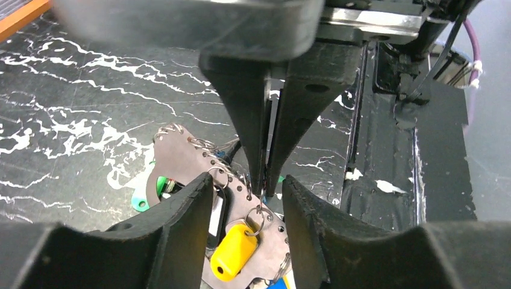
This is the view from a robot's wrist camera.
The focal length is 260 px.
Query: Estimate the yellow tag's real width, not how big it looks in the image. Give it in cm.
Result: The yellow tag measures 2 centimeters across.
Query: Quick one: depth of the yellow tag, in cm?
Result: From the viewpoint of this photo, the yellow tag is 17 centimeters away.
